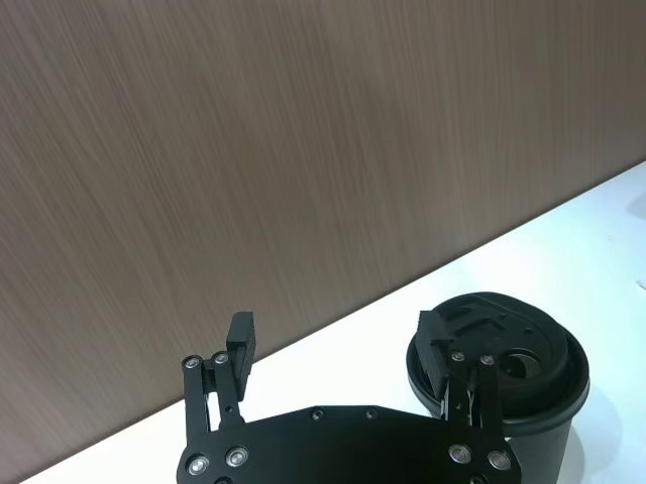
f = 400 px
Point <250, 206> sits 14.0 in from the camera.
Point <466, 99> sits 16.5 in from the camera.
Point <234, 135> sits 13.0 in from the camera.
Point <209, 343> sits 14.9 in from the camera.
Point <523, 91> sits 17.7 in from the camera.
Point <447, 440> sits 4.3 in from the camera.
